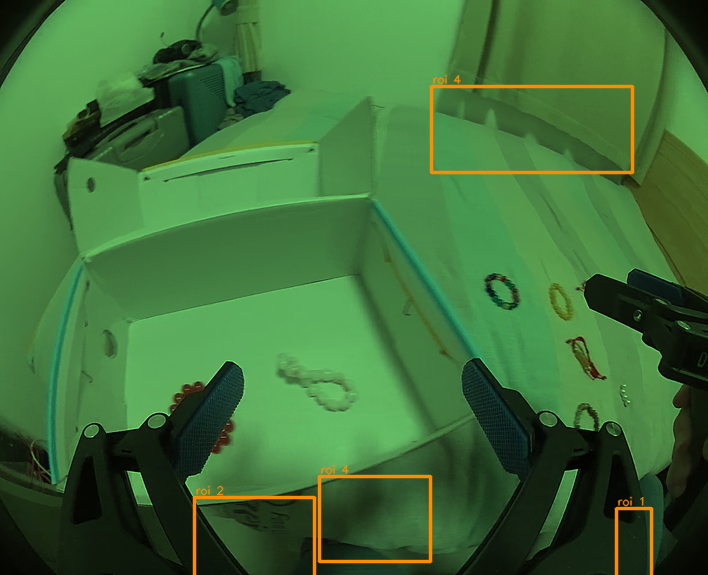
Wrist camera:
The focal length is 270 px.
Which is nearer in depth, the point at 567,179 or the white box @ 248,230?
The white box @ 248,230.
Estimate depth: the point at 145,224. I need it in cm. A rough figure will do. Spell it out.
Thirty-eight centimetres.
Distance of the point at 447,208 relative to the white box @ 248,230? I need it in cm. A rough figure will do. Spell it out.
Forty-one centimetres.
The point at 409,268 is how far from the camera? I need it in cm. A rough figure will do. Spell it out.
Twenty-three centimetres.
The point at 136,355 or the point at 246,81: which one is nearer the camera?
The point at 136,355.
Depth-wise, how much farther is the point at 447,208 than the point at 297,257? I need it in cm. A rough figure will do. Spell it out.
Twenty-one centimetres.
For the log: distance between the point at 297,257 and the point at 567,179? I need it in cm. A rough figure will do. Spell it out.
One hundred fourteen centimetres.
